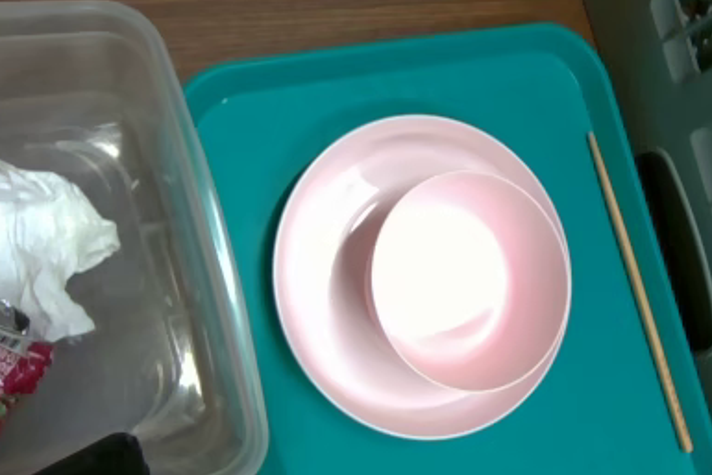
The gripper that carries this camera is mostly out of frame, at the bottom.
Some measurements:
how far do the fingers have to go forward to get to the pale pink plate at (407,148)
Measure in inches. 11.0 in
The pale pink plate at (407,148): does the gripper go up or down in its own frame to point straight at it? down
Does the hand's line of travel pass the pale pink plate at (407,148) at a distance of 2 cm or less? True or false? false
